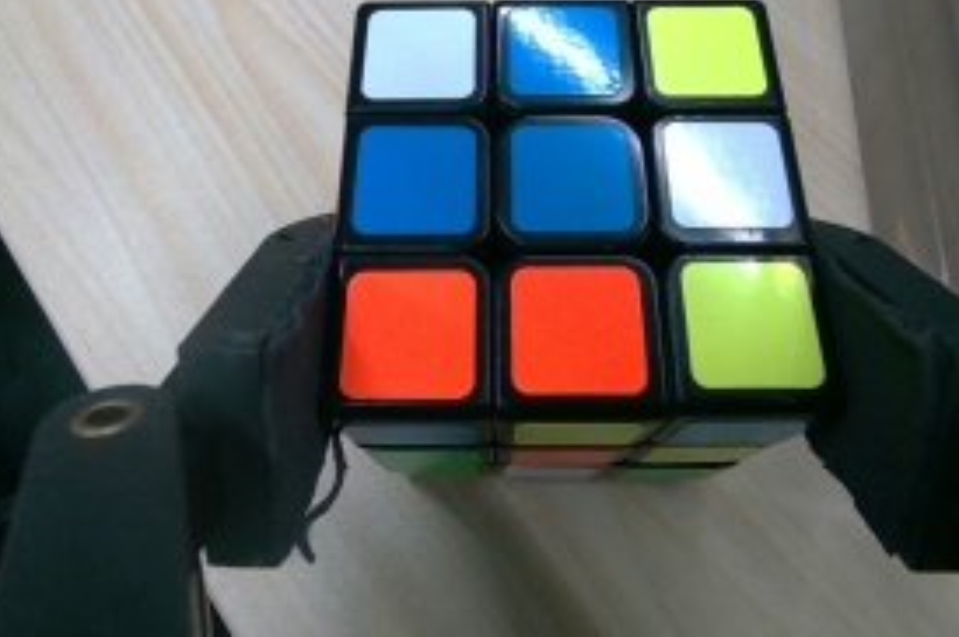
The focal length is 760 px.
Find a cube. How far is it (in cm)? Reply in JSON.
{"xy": [579, 225], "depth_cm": 8.9}
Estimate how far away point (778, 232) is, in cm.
8.8
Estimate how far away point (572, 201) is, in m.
0.090
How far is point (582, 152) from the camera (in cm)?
9.3
